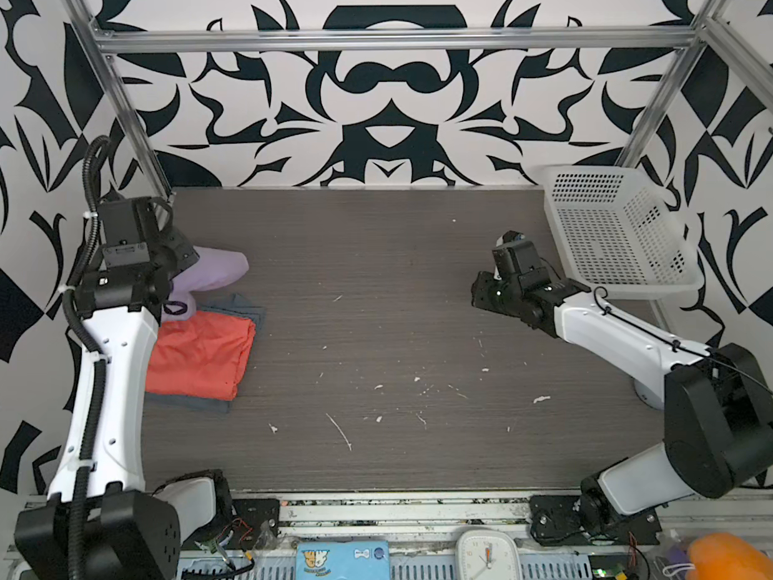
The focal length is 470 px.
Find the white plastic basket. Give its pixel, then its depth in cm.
(615, 235), 113.9 cm
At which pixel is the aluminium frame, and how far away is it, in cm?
(107, 43), 94.4 cm
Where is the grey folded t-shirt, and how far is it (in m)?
(246, 306), 1.006 m
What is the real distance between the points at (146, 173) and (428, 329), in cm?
80.7
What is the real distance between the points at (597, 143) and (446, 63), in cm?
45.7
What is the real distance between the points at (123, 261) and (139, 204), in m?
0.074
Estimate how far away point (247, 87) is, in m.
1.054
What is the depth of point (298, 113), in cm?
111.1
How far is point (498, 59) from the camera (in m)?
1.011
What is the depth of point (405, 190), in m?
1.259
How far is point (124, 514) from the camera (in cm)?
37.7
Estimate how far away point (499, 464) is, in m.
0.814
